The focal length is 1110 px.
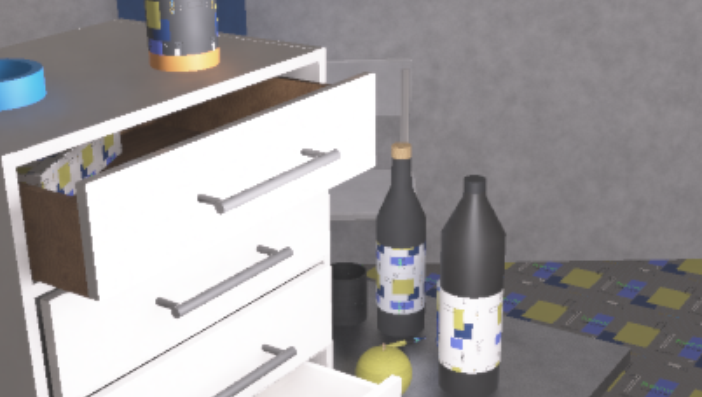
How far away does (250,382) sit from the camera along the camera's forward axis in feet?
3.463

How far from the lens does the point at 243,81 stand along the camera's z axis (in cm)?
103.9

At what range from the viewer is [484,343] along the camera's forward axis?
5.028ft

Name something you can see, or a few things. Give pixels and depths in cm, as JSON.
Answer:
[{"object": "mug", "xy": [348, 292], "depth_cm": 175.1}]

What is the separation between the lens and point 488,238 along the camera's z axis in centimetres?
148.2

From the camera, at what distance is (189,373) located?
1.033 metres

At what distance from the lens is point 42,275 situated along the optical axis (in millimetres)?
869

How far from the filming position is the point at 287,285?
1.150 meters

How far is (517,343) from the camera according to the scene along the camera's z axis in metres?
1.709
